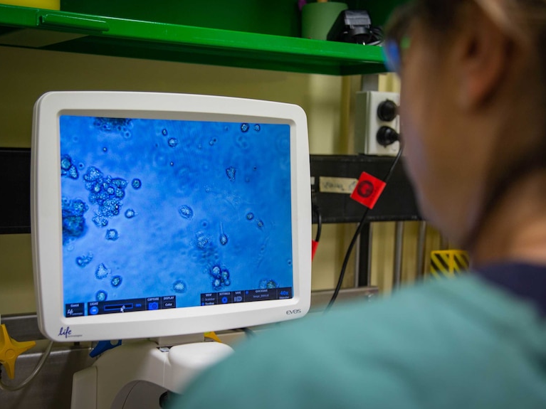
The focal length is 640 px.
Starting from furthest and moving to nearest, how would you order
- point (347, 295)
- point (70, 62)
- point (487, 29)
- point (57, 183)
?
point (347, 295)
point (70, 62)
point (57, 183)
point (487, 29)

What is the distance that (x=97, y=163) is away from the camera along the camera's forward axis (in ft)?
2.93

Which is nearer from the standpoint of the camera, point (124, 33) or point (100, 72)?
point (124, 33)

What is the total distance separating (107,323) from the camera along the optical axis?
894 mm

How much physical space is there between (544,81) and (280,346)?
232mm

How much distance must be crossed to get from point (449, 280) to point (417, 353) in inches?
2.3

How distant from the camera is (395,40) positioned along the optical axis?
21.0 inches

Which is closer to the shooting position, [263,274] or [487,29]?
[487,29]

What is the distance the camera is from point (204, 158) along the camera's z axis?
970 mm

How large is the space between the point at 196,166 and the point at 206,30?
255 mm

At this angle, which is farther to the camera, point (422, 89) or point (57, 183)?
point (57, 183)

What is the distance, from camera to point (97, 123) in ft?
2.93

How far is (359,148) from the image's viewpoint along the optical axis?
5.10ft

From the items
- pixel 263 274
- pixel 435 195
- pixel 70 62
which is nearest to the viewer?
pixel 435 195

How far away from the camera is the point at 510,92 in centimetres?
41

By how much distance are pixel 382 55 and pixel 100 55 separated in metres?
0.57

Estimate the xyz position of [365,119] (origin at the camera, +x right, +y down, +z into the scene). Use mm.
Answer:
(220, -202, 1533)

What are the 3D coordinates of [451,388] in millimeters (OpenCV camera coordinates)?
(90, 92, 323)

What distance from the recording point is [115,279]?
907mm

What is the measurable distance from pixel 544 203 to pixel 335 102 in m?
1.20

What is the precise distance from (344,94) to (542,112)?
120 centimetres

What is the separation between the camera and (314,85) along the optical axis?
1.55 metres

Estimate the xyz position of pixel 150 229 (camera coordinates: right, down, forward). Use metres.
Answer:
(-0.18, 0.04, 0.93)
